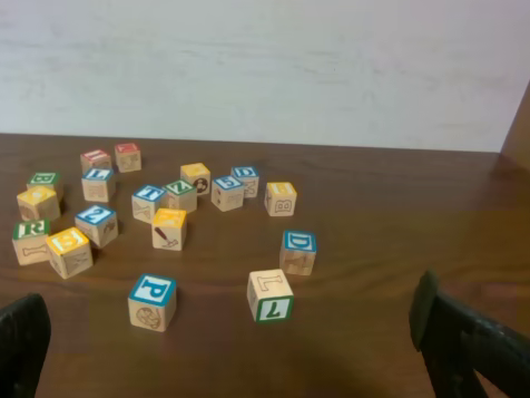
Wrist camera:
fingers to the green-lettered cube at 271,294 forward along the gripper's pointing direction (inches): 6
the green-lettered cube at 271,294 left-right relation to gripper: right
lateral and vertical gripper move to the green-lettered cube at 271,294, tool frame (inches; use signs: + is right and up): (1, -5)
